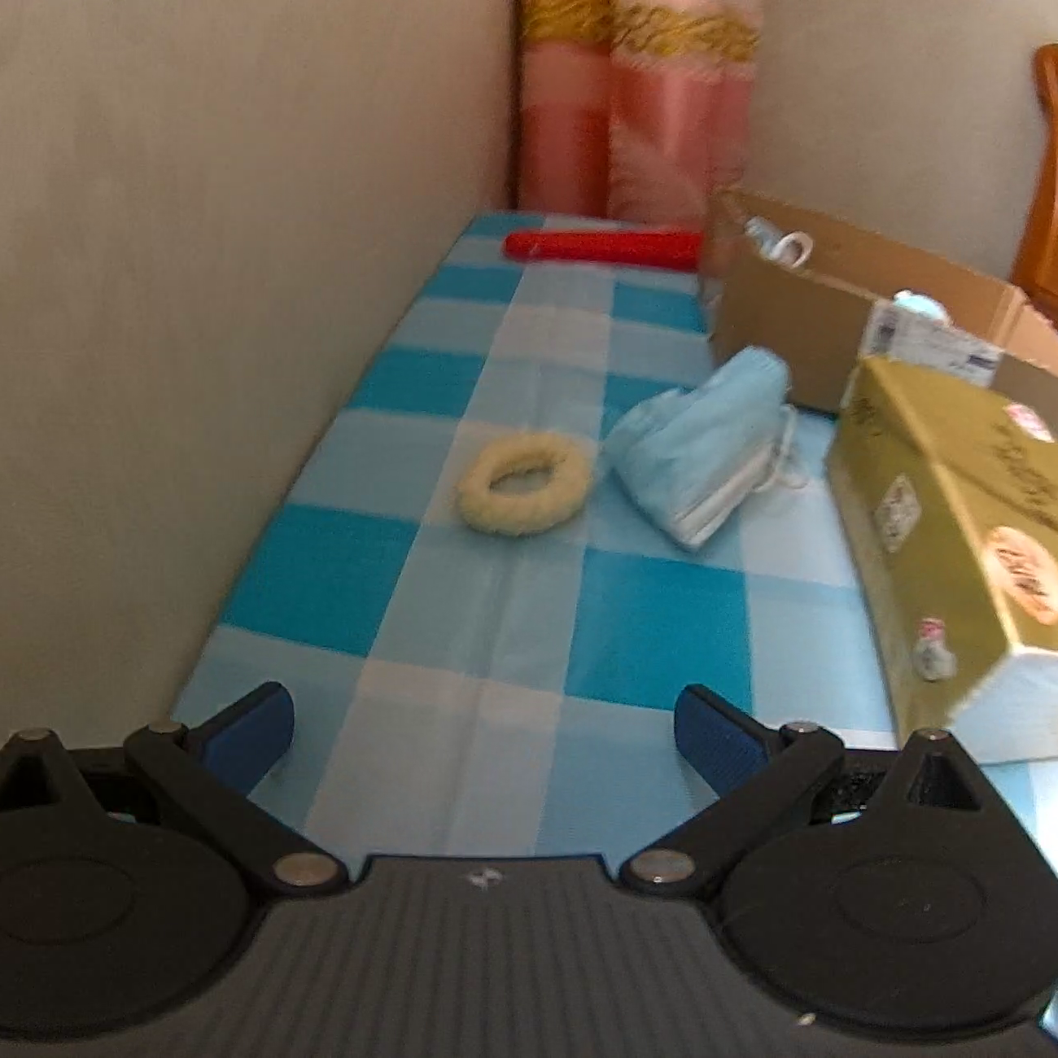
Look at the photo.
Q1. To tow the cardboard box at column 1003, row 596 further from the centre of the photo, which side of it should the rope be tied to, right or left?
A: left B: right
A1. B: right

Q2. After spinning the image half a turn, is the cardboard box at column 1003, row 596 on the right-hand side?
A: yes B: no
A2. B: no

